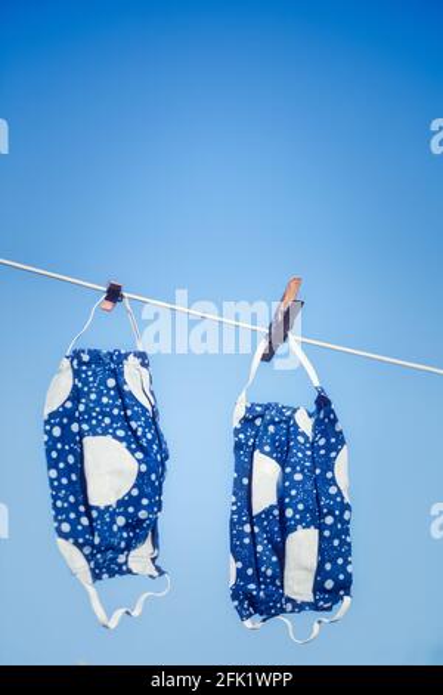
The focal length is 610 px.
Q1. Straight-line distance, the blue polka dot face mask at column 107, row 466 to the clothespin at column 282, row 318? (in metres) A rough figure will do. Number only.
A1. 0.18

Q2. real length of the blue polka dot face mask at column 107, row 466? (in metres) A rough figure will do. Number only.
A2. 0.25

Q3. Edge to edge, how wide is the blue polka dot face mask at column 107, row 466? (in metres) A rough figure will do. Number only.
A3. 0.09

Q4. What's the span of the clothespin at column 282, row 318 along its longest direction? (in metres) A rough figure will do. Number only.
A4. 0.07

